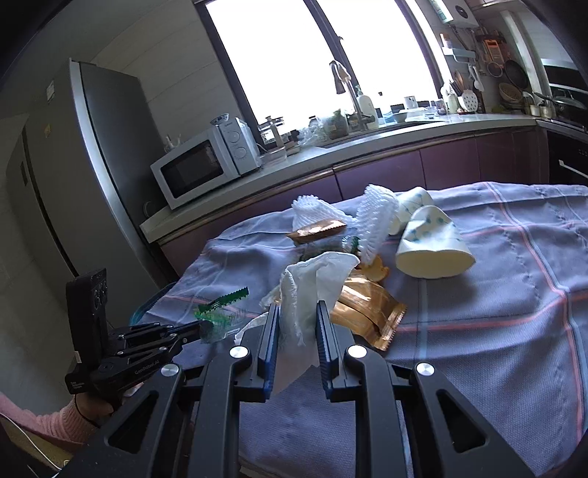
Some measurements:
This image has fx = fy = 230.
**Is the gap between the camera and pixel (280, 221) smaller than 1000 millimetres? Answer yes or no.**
Yes.

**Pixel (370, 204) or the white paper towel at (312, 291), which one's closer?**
The white paper towel at (312, 291).

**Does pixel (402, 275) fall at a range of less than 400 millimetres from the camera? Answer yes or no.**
Yes.

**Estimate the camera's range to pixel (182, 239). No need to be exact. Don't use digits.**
Seven hundred seventy-four millimetres.

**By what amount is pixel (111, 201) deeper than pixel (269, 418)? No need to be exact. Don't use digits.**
Four hundred sixty-five millimetres.

